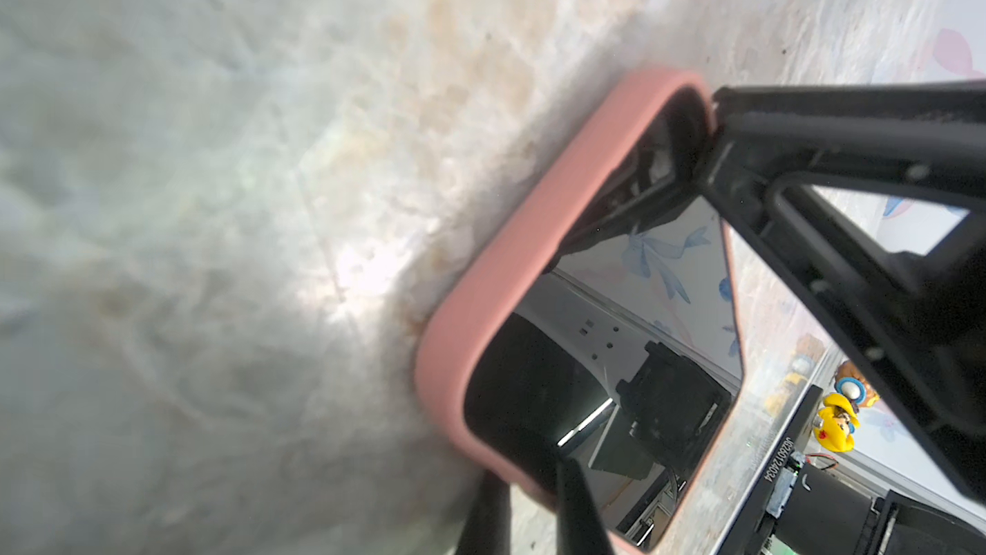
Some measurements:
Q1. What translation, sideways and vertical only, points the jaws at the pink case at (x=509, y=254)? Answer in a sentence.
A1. 0cm left and 5cm up should do it.

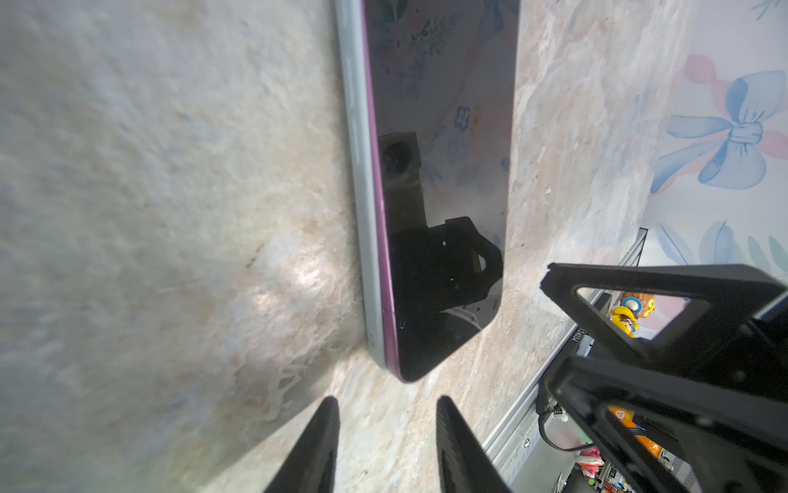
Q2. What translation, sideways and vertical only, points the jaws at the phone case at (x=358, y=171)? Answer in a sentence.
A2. 1cm left and 7cm up should do it.

